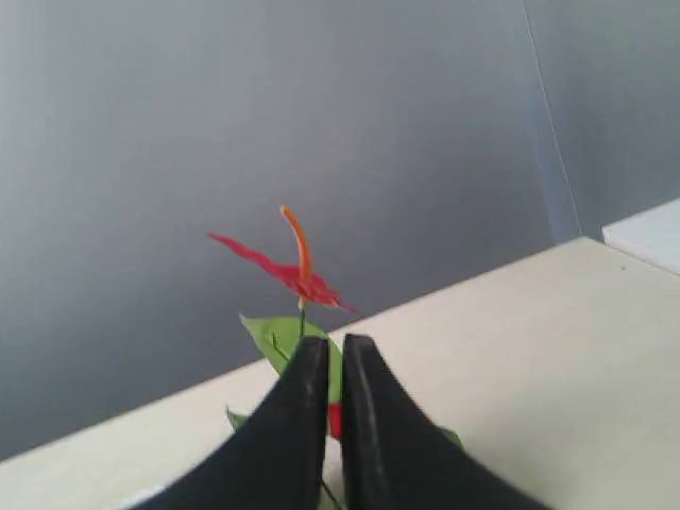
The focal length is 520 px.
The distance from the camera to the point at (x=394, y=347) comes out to 621 mm.
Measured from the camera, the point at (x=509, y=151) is 995 mm away.
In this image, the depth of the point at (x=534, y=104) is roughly 980 mm.
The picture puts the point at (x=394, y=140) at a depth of 965 mm.
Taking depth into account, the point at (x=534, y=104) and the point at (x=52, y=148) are 857 mm apart.
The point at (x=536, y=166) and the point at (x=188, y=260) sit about 681 mm from each other.
